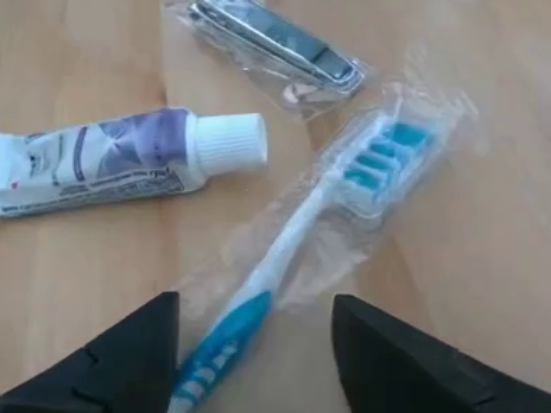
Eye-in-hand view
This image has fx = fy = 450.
The ribbed white cap has a width of twenty millimetres.
The toothbrush seen at column 373, row 169 and the ribbed white cap seen at column 230, row 134 are forty millimetres apart.
